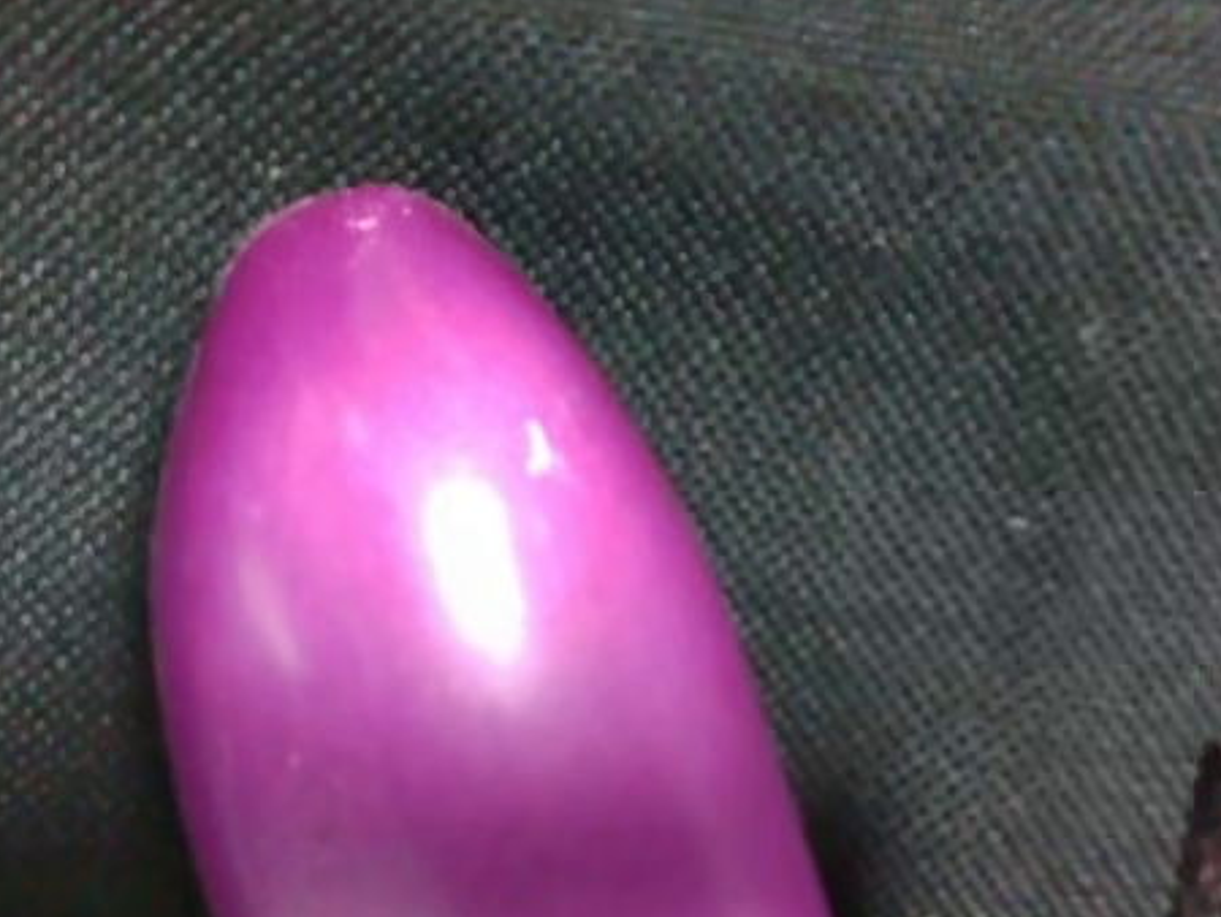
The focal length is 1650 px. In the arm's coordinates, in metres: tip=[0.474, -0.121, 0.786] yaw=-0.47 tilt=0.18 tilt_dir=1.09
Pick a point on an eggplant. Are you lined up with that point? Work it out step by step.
Eggplant: at (476, 720)
Going straight down, the gripper lands at: (537, 854)
Error right in the image ~ -0.004 m
Error up in the image ~ 0.010 m
Image right, in the arm's axes = (cos(yaw), sin(yaw)) = (cos(-0.47), sin(-0.47)) = (0.892, -0.453)
Image up, in the arm's axes = (-sin(yaw), cos(yaw)) = (0.453, 0.892)
Move = error right * image right + error up * image up = -0.004 * (0.892, -0.453) + 0.010 * (0.453, 0.892) = (0.001, 0.011) m
New position = tip + move = (0.474, -0.121) + (0.001, 0.011) = (0.475, -0.110) m
Distance to move = sqrt(0.001**2 + 0.011**2) = 0.011 m
Lined up (within 0.02 m)? 0.011 < 0.02, so yes
